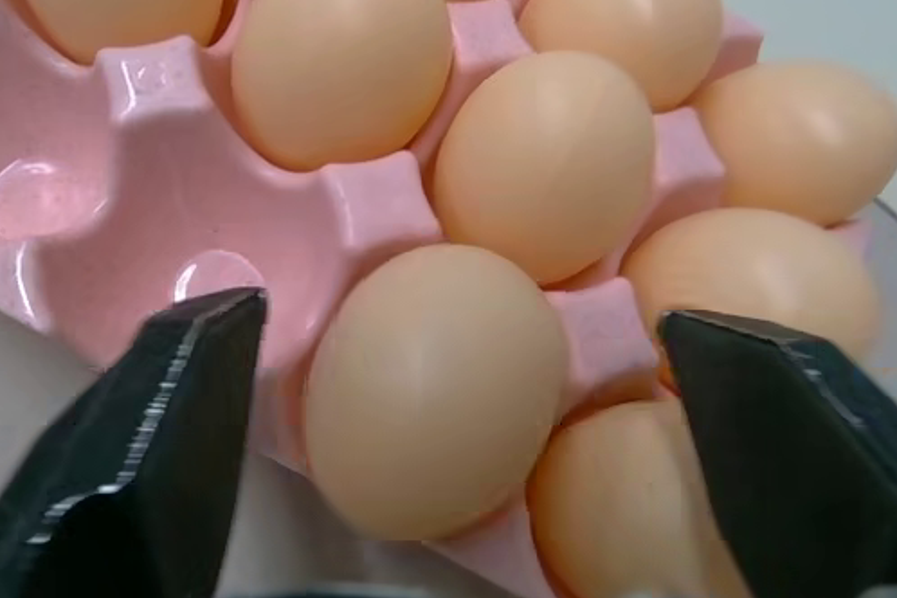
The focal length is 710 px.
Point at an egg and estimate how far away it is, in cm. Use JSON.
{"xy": [436, 391], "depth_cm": 9.7}
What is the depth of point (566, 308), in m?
0.120
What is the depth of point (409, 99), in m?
0.125
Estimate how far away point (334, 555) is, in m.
0.131
